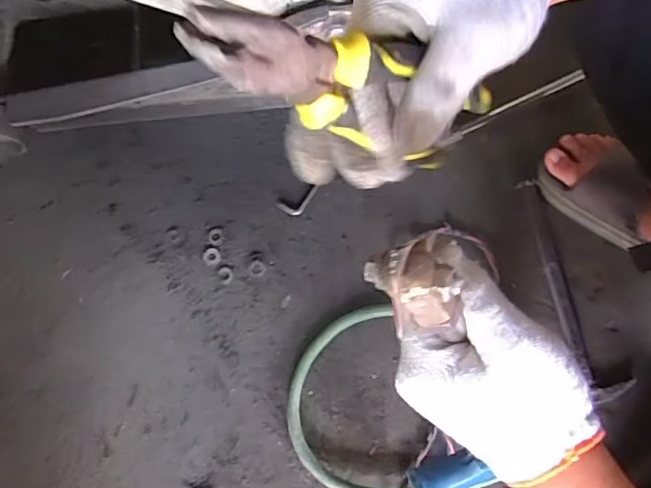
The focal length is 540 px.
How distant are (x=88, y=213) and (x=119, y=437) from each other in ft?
1.049

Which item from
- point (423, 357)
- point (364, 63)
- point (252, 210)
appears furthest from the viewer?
point (252, 210)

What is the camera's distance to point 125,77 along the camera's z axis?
0.723 metres

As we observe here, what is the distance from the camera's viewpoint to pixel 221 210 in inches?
30.91

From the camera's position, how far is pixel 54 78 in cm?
85.9

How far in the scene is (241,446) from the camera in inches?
27.58

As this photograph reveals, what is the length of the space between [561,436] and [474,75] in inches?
7.01

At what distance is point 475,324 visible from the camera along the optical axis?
0.262 meters

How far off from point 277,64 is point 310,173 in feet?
0.256

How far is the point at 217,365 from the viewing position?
73.2cm

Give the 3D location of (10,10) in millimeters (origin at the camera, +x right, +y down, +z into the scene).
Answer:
(-492, -364, 847)

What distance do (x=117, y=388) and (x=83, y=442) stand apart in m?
0.077

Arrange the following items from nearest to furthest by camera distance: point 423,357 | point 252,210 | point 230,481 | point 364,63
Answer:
point 364,63
point 423,357
point 230,481
point 252,210

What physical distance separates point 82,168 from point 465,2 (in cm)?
70.7

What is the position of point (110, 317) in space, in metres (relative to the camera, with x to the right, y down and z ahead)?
(-0.301, 0.103, 0.760)

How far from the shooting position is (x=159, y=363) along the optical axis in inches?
29.09

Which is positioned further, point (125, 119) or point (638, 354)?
point (125, 119)

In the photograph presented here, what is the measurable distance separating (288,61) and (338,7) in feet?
1.578

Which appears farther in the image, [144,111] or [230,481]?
[144,111]

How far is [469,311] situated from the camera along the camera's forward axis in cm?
26.3

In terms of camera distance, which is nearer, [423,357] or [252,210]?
[423,357]

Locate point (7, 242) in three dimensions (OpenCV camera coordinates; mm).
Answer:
(-464, -2, 791)

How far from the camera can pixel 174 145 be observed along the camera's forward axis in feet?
2.641
